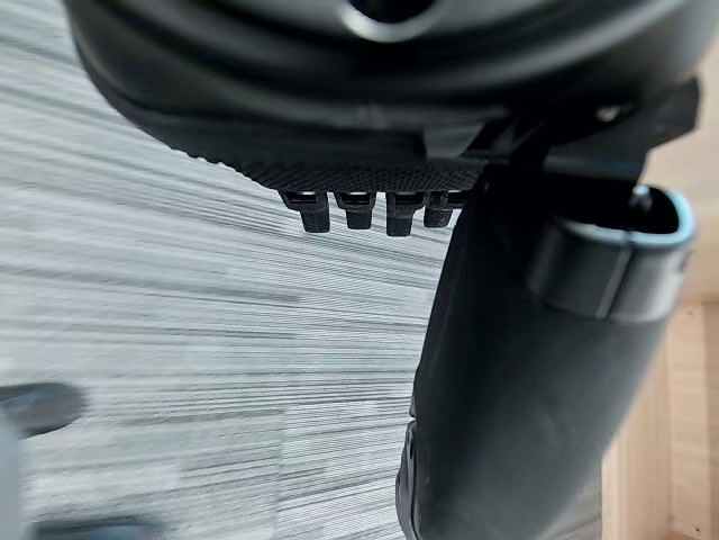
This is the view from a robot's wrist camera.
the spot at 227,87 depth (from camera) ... 4.5cm
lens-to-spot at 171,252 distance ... 54.0cm
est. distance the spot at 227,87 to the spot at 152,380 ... 59.1cm
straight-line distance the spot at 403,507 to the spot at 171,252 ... 57.7cm
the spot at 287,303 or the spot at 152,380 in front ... the spot at 152,380
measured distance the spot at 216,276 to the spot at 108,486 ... 33.6cm
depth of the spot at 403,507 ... 8.2cm
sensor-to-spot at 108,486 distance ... 47.3cm
